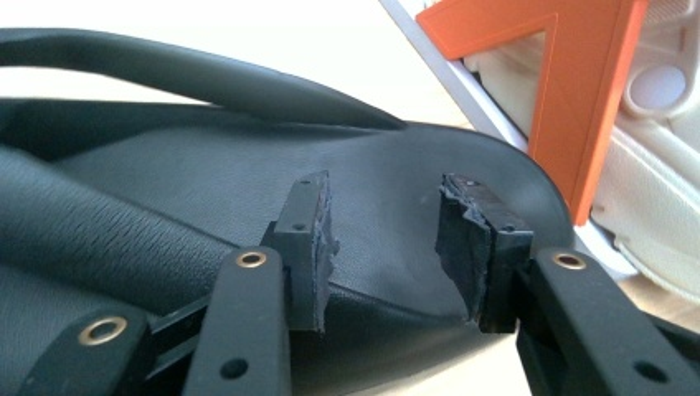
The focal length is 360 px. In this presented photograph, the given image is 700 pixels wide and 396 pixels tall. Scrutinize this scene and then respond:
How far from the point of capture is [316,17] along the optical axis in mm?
213

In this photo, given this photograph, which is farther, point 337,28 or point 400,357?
point 337,28

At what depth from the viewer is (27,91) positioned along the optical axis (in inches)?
6.21

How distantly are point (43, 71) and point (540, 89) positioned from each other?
0.223 meters

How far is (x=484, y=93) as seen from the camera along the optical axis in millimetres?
193

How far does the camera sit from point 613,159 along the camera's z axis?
5.84 inches

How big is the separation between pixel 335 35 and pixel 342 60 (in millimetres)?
20

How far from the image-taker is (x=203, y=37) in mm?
188

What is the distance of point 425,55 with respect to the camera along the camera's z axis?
21.2cm

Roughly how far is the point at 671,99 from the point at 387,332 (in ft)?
0.442

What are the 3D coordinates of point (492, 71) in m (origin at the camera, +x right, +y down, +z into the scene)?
(0.074, -0.066, 0.185)

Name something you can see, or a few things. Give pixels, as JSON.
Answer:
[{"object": "black slipper", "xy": [207, 182]}]

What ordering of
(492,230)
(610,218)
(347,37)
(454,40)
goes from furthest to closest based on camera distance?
1. (347,37)
2. (454,40)
3. (610,218)
4. (492,230)

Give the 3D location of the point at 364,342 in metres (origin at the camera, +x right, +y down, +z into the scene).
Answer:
(0.003, 0.035, 0.088)

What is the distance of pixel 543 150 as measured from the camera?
0.163 m

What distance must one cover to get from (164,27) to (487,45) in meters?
0.165

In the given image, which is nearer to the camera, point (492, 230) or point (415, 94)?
point (492, 230)

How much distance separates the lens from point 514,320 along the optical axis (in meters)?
0.080
